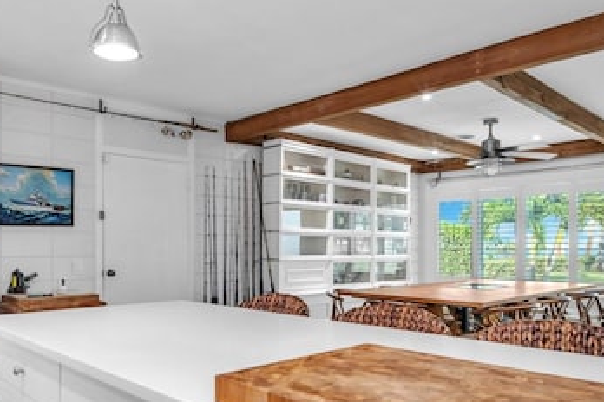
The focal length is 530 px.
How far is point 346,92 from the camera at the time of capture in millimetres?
4668

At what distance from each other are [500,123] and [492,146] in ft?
2.62

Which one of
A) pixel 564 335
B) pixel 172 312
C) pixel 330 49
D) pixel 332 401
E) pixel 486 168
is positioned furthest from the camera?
pixel 486 168

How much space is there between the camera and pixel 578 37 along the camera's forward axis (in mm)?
3387

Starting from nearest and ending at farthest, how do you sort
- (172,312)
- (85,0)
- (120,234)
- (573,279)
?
(172,312) < (85,0) < (120,234) < (573,279)

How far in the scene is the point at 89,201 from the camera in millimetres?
4447

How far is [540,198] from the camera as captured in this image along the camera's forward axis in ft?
24.6

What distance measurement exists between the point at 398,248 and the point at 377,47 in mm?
4368

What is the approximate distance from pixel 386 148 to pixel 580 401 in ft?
21.6

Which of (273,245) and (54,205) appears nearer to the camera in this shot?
(54,205)

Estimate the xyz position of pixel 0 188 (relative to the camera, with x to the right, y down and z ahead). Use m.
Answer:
(-2.30, -0.10, 3.88)

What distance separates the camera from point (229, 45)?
143 inches

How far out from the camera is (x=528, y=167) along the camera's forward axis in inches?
298

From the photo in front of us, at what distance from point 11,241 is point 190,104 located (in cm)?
202

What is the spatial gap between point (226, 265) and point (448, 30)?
316 cm

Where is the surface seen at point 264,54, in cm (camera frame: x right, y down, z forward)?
(-27, -99, 381)

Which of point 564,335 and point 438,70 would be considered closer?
point 564,335

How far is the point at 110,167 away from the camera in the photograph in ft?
15.2

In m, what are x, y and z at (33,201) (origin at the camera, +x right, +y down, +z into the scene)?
(-2.14, 0.01, 4.06)

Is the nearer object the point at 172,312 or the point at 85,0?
the point at 172,312

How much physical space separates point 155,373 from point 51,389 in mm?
548

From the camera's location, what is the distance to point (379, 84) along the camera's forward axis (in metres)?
4.42

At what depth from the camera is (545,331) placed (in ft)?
5.39
